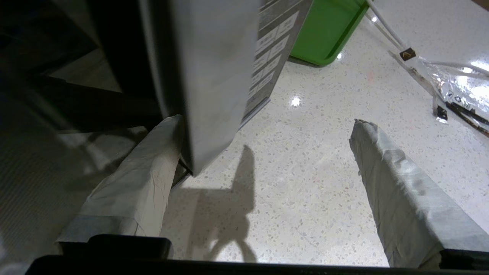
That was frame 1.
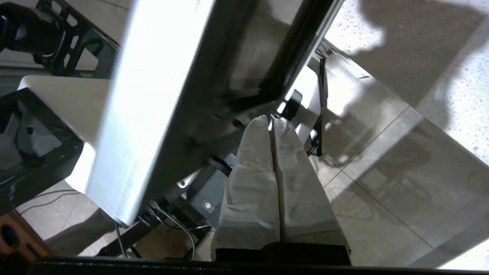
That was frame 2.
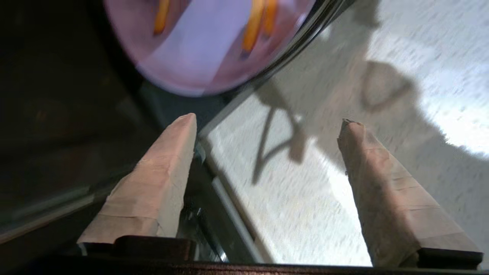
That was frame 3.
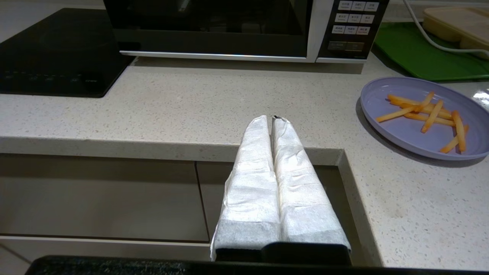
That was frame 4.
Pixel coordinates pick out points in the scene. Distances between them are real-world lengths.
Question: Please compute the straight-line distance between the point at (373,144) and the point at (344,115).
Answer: ~6.2 centimetres

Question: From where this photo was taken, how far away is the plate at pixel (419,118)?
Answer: Close to 38.7 centimetres.

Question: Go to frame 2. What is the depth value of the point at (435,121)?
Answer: Approximately 29.4 centimetres.

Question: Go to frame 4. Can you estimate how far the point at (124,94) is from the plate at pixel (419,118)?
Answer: Estimated: 48.8 centimetres.

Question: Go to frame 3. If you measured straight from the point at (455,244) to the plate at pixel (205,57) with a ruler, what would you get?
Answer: Estimated: 18.4 centimetres.

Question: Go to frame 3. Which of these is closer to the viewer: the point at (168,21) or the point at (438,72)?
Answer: the point at (438,72)

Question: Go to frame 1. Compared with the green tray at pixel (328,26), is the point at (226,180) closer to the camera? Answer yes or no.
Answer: yes

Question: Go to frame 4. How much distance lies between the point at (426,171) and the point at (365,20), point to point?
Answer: I'd say 26.5 centimetres.

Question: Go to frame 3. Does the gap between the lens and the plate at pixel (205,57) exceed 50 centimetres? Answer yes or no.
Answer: no

